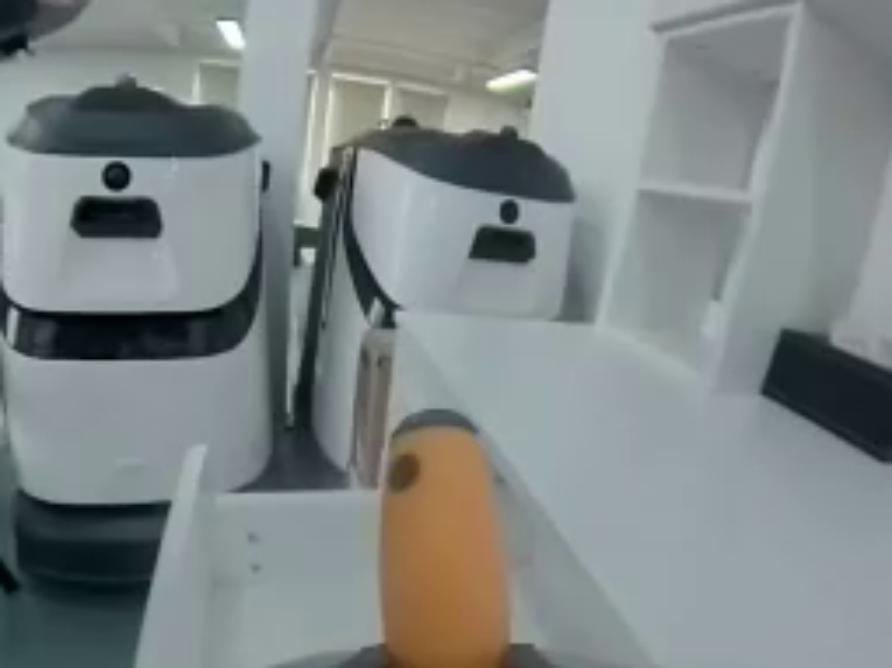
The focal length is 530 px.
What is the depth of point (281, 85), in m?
1.42
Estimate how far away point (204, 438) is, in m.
1.04
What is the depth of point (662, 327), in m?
0.93
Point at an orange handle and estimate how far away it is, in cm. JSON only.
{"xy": [446, 645], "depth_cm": 10.2}
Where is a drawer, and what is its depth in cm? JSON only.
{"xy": [232, 543], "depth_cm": 38.7}
